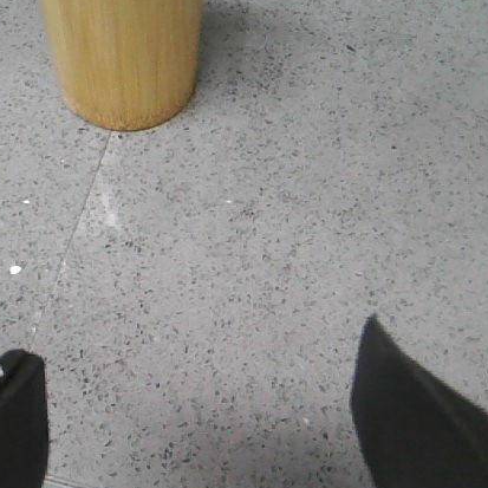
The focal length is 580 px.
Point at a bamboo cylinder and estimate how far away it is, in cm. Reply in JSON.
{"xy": [122, 15], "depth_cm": 25.4}
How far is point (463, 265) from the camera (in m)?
0.29
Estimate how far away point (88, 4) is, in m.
0.25
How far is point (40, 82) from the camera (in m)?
0.34
